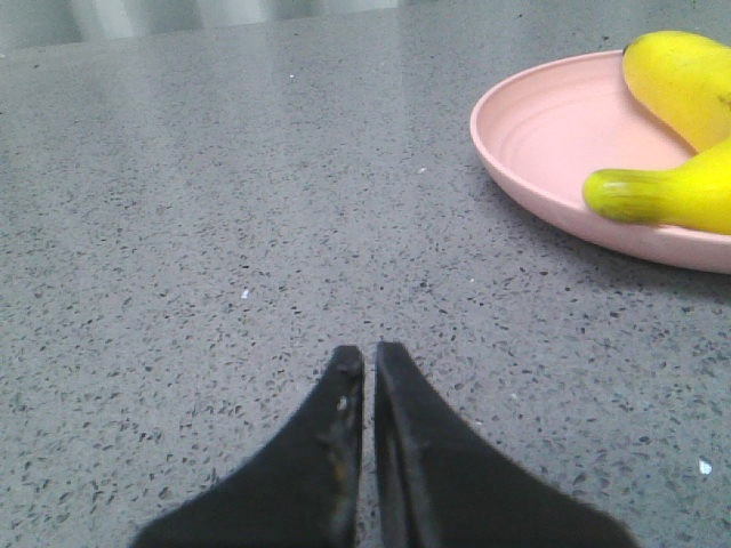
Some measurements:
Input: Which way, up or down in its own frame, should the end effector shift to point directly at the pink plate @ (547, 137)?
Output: Up.
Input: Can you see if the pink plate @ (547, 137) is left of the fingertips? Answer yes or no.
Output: No.
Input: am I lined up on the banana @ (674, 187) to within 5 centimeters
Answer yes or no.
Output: No.
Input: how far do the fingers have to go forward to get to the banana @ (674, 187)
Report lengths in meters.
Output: 0.073 meters.
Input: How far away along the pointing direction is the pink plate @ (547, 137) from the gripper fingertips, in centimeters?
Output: 20.2 centimeters.
